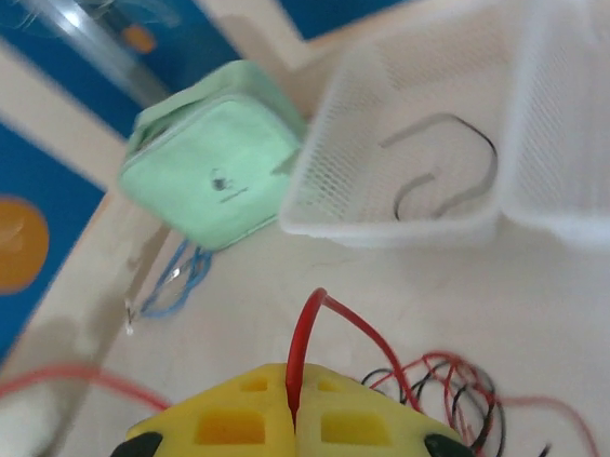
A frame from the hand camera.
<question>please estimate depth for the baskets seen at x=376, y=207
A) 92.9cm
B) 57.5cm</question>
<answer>B</answer>
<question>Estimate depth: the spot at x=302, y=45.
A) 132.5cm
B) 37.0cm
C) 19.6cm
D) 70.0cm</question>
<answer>D</answer>
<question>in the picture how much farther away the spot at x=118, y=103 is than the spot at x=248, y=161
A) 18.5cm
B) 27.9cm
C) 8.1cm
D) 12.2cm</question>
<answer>B</answer>
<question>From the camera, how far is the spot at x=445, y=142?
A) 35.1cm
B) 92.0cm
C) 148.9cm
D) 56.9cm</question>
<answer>D</answer>
